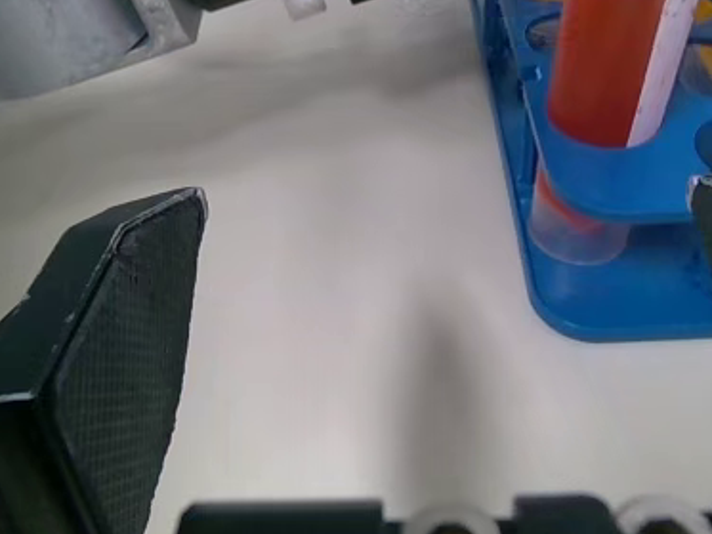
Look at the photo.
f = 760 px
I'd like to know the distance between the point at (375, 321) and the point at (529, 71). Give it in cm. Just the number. 7.4
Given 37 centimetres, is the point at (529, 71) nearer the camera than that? yep
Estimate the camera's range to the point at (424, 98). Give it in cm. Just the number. 25.5
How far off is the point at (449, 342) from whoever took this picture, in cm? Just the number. 18.7
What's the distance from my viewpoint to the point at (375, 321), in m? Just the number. 0.193
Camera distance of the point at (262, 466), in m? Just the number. 0.169
